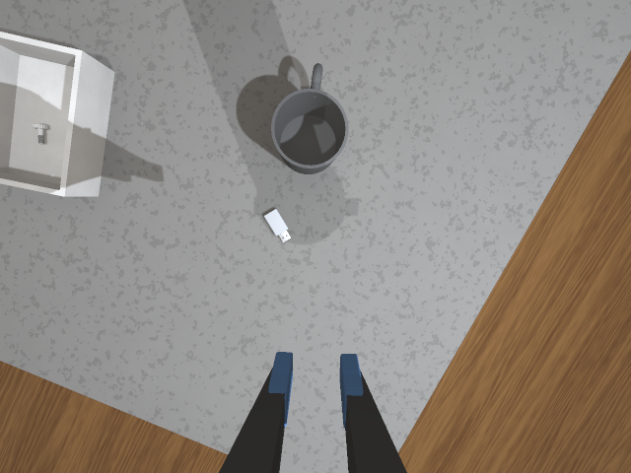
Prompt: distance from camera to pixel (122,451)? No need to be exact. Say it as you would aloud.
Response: One thousand ninety-five millimetres.

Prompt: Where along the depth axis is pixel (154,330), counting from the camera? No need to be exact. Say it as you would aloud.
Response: Four hundred twenty-three millimetres.

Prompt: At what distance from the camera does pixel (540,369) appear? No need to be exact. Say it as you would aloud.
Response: One thousand one hundred twenty millimetres.

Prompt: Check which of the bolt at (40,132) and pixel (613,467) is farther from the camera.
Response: Pixel (613,467).

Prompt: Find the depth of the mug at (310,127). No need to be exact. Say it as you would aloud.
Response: Three hundred ninety-five millimetres.

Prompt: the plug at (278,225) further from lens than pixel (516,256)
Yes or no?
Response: No.

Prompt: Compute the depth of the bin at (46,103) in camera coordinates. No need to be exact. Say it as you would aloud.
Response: Three hundred eighty millimetres.

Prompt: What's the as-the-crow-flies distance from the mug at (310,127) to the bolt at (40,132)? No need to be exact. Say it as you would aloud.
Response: Three hundred fifteen millimetres.

